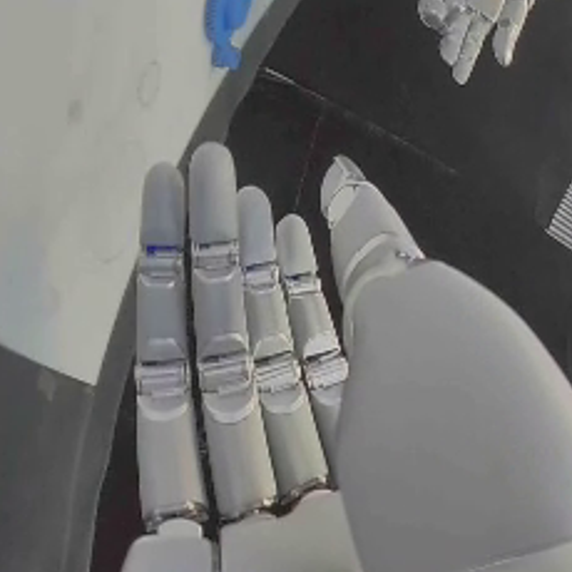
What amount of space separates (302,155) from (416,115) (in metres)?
0.37

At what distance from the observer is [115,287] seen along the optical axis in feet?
0.81

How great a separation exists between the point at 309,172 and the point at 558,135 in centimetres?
84.5

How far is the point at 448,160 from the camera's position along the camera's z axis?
3.240 feet

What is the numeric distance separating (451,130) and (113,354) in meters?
1.02

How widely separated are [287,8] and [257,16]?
5.45 inches

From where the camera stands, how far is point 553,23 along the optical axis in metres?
0.65

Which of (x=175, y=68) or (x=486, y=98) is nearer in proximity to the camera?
(x=175, y=68)

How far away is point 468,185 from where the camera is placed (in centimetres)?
101.0

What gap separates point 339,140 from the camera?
3.087 feet

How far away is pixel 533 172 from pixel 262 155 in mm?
921

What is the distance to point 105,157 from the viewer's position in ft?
0.62

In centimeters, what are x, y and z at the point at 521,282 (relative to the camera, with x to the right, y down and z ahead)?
(80.6, -1.0, 96.4)

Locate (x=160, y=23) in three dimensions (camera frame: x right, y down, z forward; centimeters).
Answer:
(-8.7, -12.8, 18.7)

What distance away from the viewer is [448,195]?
98.3 centimetres

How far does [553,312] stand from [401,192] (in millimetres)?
711

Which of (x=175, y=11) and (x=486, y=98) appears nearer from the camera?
(x=175, y=11)

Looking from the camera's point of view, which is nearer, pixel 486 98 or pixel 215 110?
pixel 215 110

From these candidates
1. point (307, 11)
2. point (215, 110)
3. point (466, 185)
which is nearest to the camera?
point (215, 110)

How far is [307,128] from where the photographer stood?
0.93 m

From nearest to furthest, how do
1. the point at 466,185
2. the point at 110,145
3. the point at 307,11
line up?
the point at 110,145 < the point at 307,11 < the point at 466,185

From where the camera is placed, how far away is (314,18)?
0.83 metres

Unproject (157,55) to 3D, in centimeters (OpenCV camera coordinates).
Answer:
(-9.1, -11.7, 20.1)
